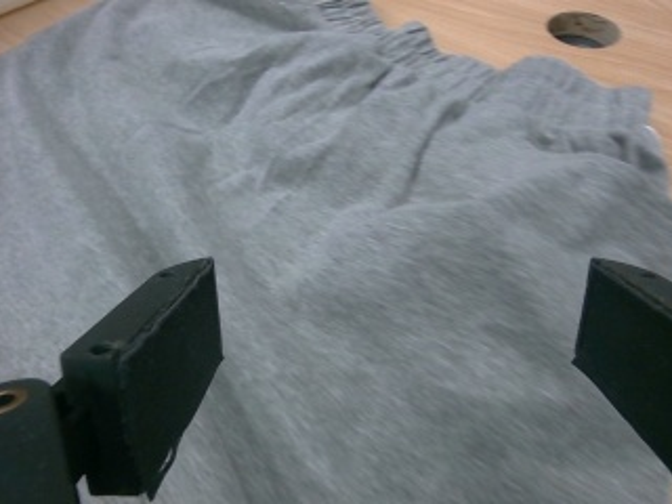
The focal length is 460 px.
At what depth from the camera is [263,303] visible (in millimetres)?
198

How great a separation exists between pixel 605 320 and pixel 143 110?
25.5cm

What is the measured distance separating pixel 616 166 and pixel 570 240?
38 mm

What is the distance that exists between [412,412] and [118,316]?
11.3 cm

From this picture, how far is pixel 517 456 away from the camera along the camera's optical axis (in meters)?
0.14

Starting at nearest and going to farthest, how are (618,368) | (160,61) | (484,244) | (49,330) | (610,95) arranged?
(618,368), (484,244), (49,330), (610,95), (160,61)

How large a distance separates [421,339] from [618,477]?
0.241 feet

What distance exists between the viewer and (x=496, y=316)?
0.16m

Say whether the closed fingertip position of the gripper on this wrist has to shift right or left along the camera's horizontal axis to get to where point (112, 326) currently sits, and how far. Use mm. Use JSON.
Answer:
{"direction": "left", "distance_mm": 49}

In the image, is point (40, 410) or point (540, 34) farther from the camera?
point (540, 34)

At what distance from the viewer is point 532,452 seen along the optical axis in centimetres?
13.8

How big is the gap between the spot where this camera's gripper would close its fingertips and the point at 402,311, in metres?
0.06

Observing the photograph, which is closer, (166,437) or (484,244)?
(166,437)

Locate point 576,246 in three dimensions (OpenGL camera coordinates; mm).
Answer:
(90, 2, -165)

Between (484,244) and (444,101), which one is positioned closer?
(484,244)

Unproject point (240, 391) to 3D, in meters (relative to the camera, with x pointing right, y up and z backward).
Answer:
(-0.034, -0.050, -0.166)

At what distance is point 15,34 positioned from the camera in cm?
34.8

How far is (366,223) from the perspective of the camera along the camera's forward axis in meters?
0.19

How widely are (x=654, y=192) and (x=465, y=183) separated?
2.89 inches

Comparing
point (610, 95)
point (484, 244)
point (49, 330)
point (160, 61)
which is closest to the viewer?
point (484, 244)

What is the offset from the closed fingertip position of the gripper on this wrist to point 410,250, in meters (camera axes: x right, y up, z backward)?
(0.014, 0.007, -0.063)

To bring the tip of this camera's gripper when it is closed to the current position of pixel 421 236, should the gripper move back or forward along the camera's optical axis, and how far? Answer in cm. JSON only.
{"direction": "forward", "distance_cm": 6.3}

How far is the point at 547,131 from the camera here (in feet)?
0.70

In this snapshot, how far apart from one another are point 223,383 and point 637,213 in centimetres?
17.1

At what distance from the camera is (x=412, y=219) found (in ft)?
0.59

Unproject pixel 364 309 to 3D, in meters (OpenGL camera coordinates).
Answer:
(0.011, -0.023, -0.180)

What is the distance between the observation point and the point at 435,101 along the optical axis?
0.24m
